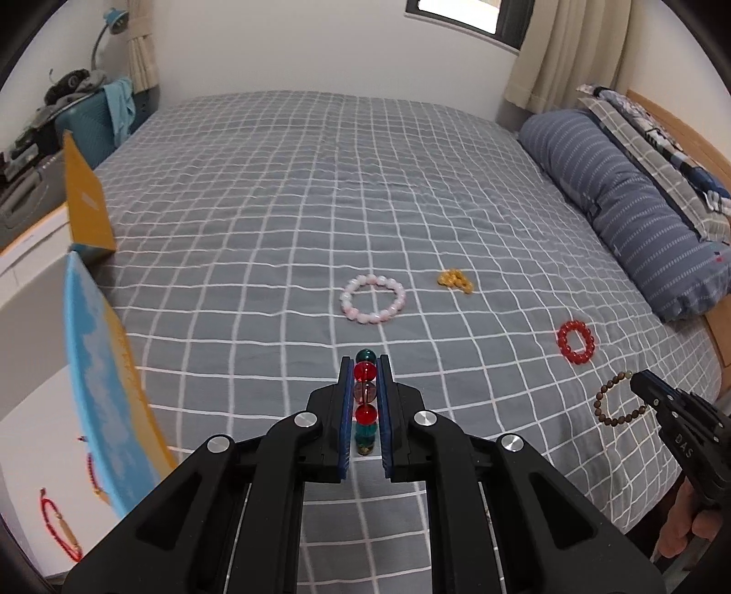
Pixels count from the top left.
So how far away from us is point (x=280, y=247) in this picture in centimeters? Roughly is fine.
35
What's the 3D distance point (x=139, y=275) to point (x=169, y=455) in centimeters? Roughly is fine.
24
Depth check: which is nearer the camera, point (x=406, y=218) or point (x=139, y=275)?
point (x=139, y=275)
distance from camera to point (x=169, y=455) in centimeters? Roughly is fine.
17
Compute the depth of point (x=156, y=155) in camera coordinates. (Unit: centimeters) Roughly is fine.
54
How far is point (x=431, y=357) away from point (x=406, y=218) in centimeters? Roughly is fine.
26
